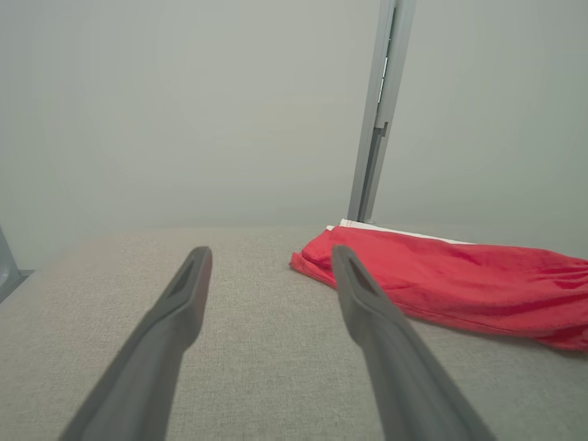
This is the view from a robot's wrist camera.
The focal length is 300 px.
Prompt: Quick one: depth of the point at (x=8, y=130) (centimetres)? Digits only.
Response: 69.5

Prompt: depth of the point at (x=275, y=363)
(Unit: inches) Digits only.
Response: 9.4

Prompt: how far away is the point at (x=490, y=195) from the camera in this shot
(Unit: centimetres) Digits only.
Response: 89.1

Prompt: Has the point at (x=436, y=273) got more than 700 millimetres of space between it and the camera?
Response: no

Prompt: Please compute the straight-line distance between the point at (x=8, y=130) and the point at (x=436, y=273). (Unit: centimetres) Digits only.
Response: 97.9

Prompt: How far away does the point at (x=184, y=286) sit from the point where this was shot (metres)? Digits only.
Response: 0.081

